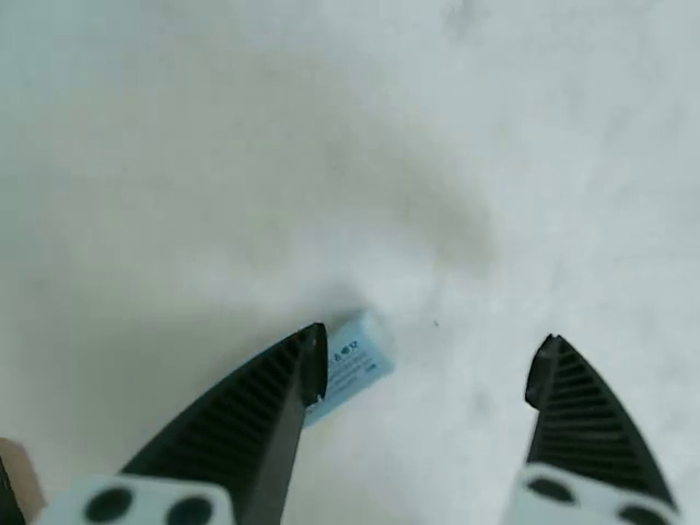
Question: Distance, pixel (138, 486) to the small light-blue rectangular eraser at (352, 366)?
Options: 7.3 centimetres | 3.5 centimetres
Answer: 7.3 centimetres

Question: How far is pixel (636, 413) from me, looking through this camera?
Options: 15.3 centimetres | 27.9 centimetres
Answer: 15.3 centimetres

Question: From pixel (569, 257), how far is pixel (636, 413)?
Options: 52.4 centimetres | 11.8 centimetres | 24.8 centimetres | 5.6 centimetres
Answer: 5.6 centimetres

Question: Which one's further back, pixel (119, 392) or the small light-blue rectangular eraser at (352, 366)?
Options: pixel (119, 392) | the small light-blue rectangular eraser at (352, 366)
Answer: pixel (119, 392)

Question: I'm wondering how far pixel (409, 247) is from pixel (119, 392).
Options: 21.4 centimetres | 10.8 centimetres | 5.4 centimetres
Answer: 10.8 centimetres

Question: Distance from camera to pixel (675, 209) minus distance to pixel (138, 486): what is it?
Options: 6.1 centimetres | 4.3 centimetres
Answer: 6.1 centimetres

